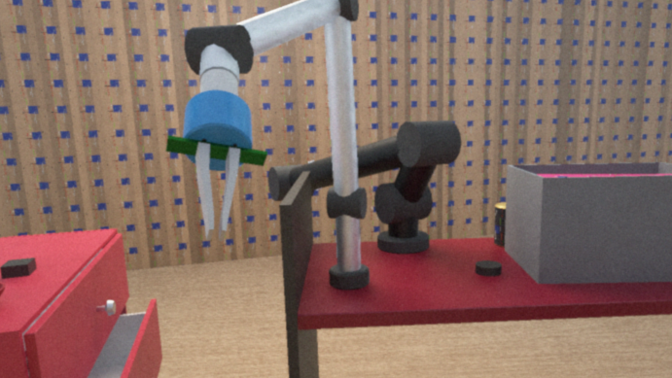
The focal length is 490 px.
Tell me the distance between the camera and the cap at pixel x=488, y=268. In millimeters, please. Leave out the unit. 1027
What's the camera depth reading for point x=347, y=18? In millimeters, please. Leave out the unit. 896
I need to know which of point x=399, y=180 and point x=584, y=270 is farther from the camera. point x=399, y=180
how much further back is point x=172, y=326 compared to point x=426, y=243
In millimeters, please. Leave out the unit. 1387
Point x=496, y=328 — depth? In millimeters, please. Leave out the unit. 2408
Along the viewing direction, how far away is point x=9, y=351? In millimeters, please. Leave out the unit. 598
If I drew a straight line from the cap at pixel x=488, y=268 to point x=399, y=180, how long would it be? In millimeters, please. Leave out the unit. 316
